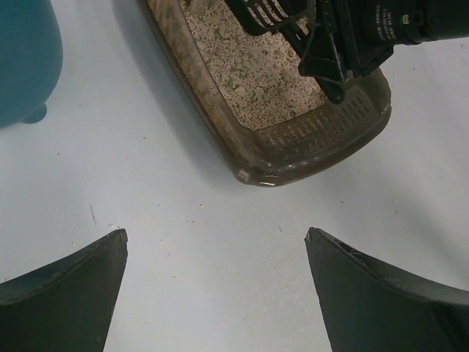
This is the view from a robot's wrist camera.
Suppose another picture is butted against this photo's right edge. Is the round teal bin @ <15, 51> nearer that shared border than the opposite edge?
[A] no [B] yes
A
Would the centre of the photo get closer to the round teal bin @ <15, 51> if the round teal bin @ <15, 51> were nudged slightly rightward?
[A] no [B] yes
B
